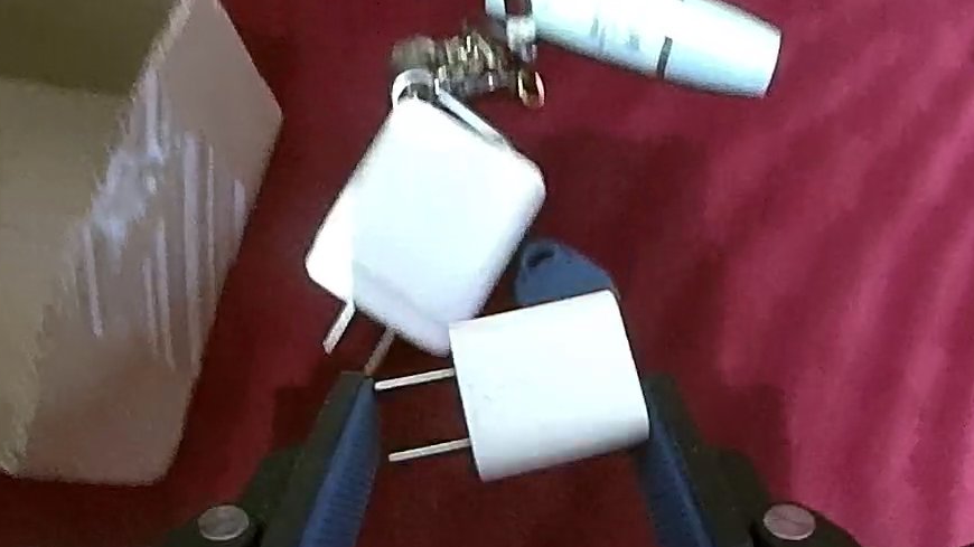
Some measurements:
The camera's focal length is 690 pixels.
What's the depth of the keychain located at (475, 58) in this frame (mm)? Roughly 195 mm from the viewpoint.
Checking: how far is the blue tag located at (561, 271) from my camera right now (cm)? 18.2 cm.
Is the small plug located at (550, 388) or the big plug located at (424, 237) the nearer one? The small plug, by the look of it.
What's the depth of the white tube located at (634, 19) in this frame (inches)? 7.4 in or so.
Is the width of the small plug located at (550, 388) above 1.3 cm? Yes.
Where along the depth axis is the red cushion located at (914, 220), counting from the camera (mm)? Somewhere near 188 mm.
